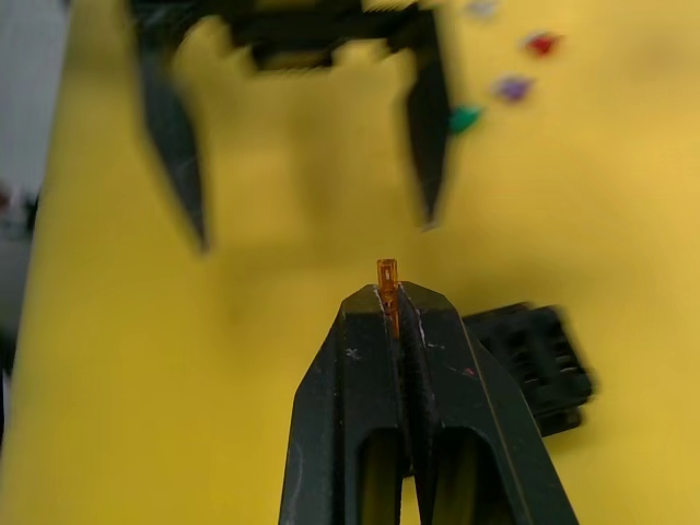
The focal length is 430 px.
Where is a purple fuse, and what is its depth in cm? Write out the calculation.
Pixel: (511, 88)
Endpoints: (499, 80), (527, 94)
Apparent span = √((527 − 499)² + (94 − 80)²) = 31 px
True span ≈ 1.8 cm
Depth = focal length × true span / apparent span = 430 × 1.8 / 31 = 25.0 cm
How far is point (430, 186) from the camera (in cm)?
14.2
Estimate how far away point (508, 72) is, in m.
0.252
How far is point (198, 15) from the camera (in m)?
0.137
